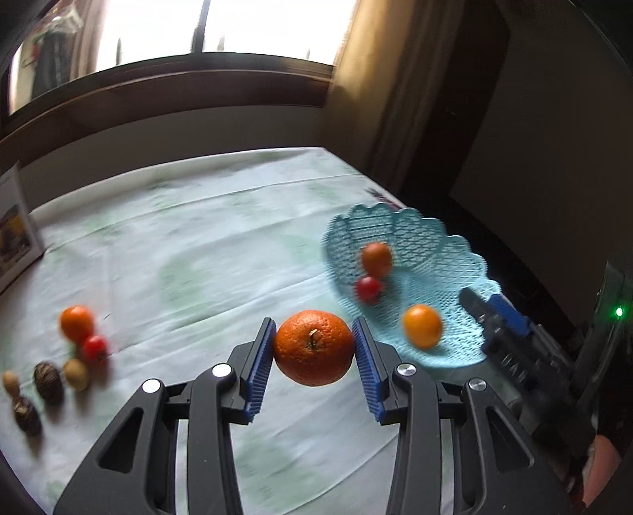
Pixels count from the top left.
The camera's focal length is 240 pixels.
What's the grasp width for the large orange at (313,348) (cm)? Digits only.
3.6
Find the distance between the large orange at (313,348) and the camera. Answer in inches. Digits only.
3.8
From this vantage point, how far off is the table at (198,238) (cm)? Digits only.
26.3
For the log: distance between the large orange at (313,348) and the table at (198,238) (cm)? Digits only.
22.4
